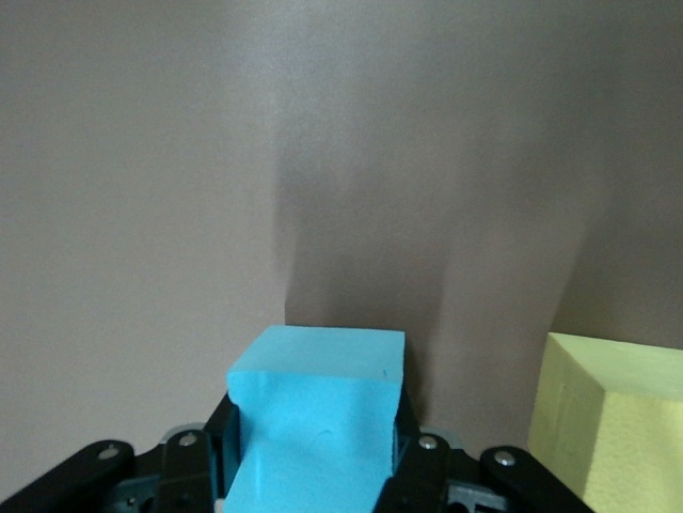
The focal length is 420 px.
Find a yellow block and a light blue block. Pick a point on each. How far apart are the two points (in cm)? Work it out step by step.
Yellow block: pixel (605, 433), depth ~ 13.8 cm
Light blue block: pixel (316, 390), depth ~ 13.3 cm
Offset in the image plane ~ 9.9 cm
Depth offset = 13.8 - 13.3 = 0.5 cm
Total distance = sqrt(offset in the image plane**2 + depth offset**2) = sqrt(9.9**2 + 0.5**2) = 9.9 cm
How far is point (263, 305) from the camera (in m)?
0.202
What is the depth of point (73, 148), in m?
0.198
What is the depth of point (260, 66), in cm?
18.5
